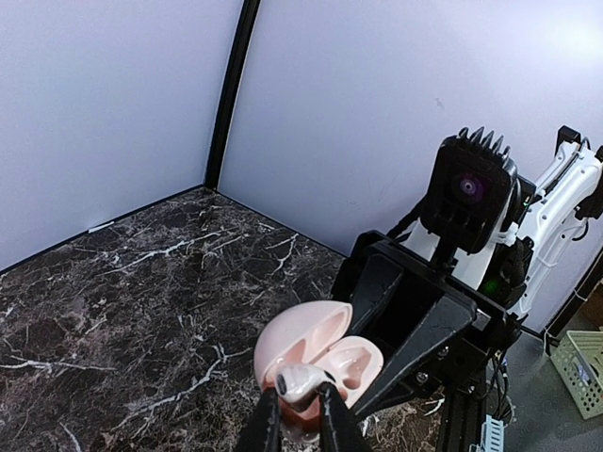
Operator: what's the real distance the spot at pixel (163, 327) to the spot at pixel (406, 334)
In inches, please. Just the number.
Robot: 14.8
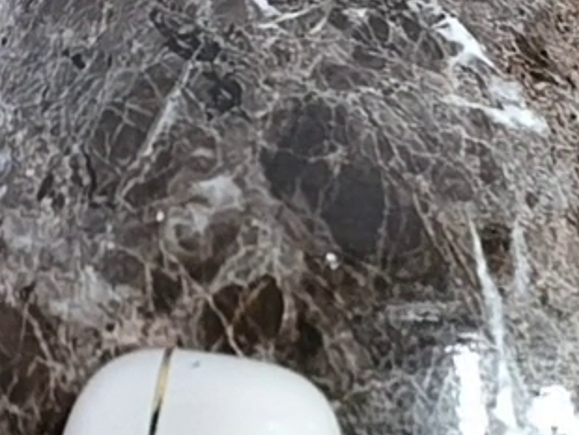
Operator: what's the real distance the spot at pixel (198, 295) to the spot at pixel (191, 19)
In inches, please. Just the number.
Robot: 3.0
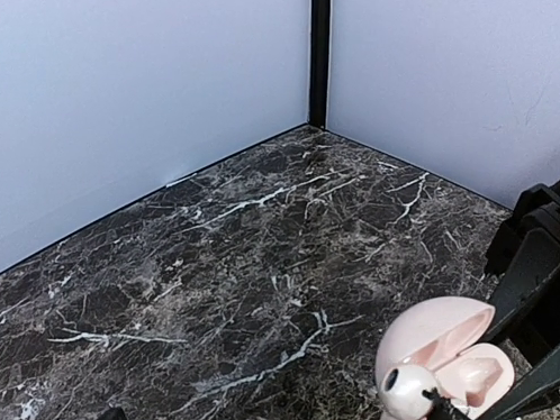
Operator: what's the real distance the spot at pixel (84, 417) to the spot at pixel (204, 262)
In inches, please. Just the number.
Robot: 9.7
